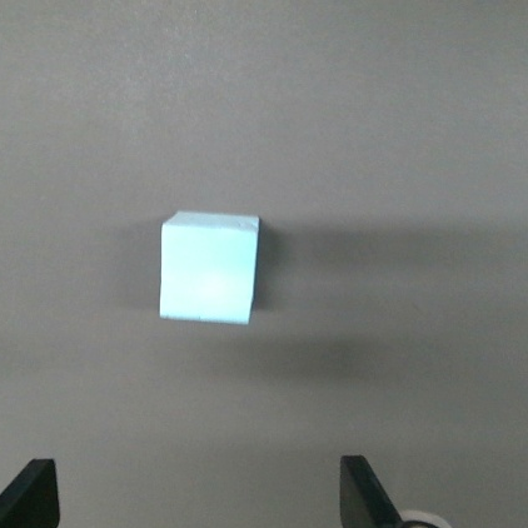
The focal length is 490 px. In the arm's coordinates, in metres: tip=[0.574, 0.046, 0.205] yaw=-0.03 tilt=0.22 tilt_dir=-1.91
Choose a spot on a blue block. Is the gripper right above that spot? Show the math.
Blue block: at (209, 249)
Where the gripper would land: (237, 304)
Error right in the image ≈ -0.013 m
Error up in the image ≈ 0.053 m
Image right, in the arm's axes = (cos(yaw), sin(yaw)) = (cos(-0.03), sin(-0.03)) = (1.000, -0.030)
Image up, in the arm's axes = (-sin(yaw), cos(yaw)) = (0.030, 1.000)
Move = error right × image right + error up × image up = -0.013 × (1.000, -0.030) + 0.053 × (0.030, 1.000) = (-0.011, 0.053) m
Goal = tip + move = (0.574, 0.046) + (-0.011, 0.053) = (0.563, 0.099) m
Distance to move = √((-0.011)² + 0.053²) = 0.054 m
Lined up (within 0.02 m)? 0.054 ≥ 0.02, so no
